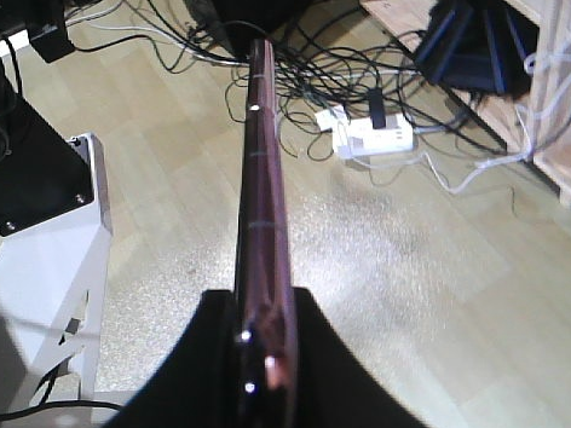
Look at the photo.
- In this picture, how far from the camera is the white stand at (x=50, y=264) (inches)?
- Depth: 20.5 inches.
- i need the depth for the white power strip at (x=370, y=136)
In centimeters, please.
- Around 137.9 centimeters.
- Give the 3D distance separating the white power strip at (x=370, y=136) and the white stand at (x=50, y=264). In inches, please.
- Somewhere around 38.3 inches.
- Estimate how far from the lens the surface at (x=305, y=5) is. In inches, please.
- I'd say 65.0 inches.
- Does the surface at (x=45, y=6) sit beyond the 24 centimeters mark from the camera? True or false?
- True
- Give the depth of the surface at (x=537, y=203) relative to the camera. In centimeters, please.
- I'd estimate 124.6 centimeters.
